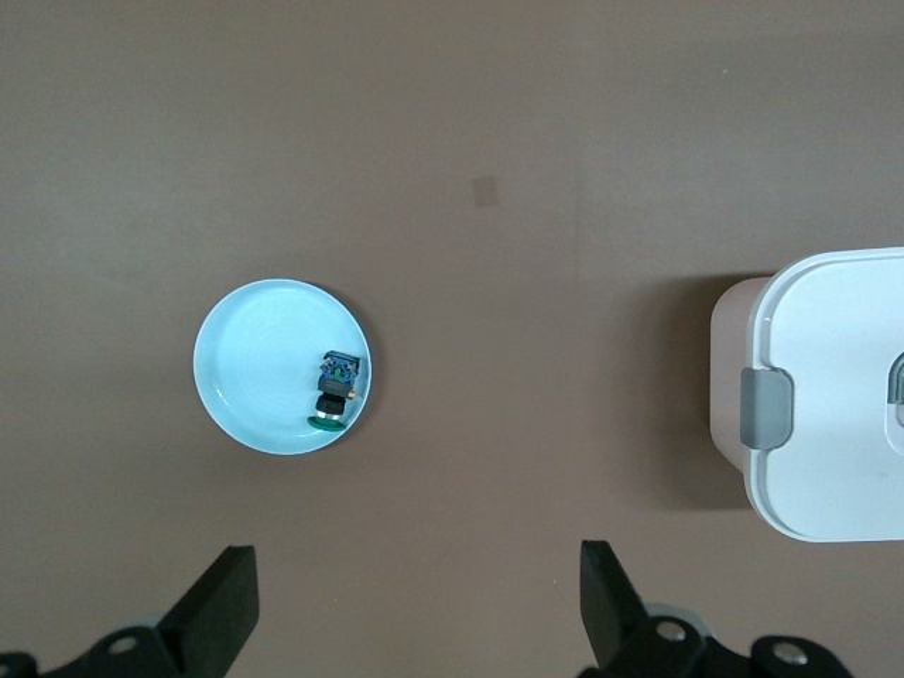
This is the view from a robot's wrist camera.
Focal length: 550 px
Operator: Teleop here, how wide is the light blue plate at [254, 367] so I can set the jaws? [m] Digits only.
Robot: 0.186
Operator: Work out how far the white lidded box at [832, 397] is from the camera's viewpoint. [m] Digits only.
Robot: 0.418
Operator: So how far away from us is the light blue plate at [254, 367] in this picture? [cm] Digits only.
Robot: 57.8
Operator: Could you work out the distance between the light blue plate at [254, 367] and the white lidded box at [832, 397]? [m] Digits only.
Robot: 0.529
